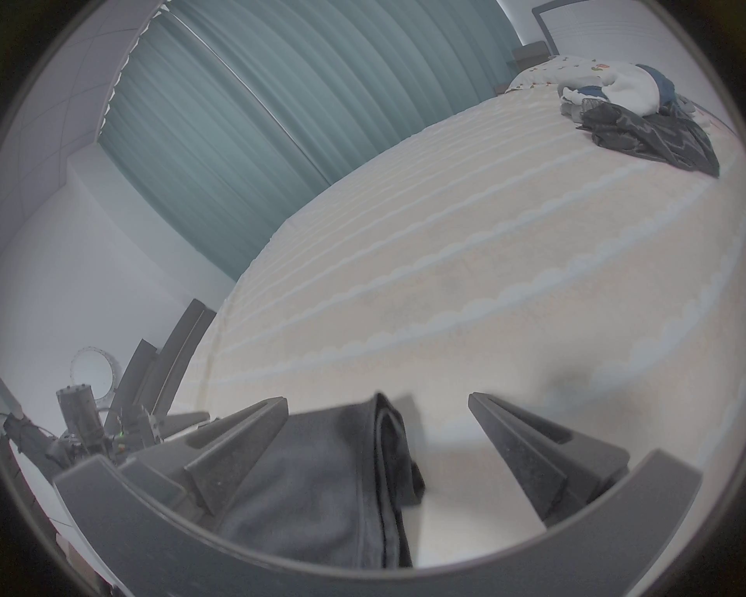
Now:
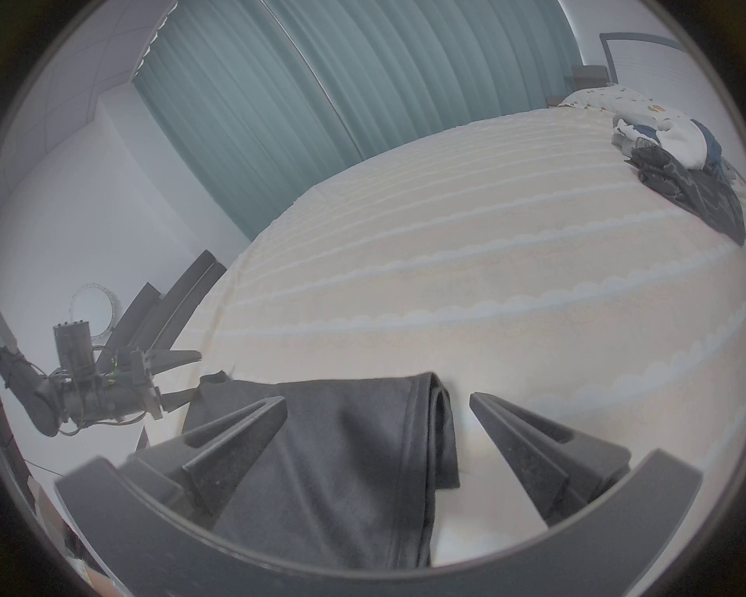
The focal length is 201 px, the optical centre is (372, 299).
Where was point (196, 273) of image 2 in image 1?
[188, 323]
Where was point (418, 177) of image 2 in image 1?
[376, 195]
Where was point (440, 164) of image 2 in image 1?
[396, 177]
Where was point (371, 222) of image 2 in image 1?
[335, 249]
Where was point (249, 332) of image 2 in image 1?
[237, 377]
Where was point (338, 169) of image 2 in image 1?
[308, 199]
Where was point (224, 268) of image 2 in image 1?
[213, 315]
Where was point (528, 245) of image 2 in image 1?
[481, 242]
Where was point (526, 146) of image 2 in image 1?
[475, 140]
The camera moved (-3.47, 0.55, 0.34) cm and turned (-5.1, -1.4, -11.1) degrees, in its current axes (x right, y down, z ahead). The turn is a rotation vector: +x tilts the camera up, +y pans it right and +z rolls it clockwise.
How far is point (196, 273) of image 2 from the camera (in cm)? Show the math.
In image 1: (188, 323)
Lens distortion: too large to triangulate
Depth ≈ 159.8 cm
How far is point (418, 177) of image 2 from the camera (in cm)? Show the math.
In image 1: (376, 195)
Lens distortion: too large to triangulate
Depth ≈ 41.0 cm
